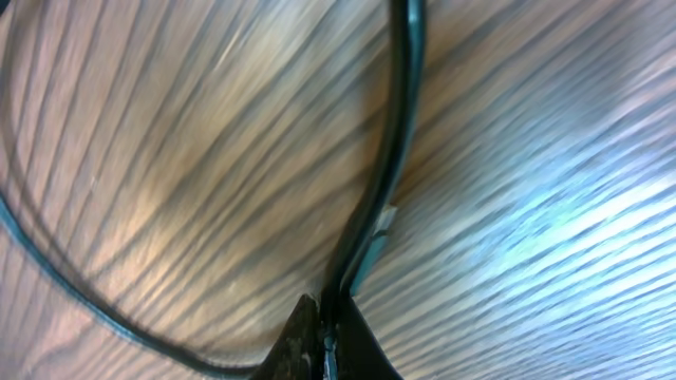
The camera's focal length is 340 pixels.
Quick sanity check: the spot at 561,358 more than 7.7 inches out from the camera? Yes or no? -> No.
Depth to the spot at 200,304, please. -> Depth: 4.9 inches.
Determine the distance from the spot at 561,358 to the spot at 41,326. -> They're about 8.1 inches apart.
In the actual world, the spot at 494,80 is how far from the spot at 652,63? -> About 1.1 inches apart.
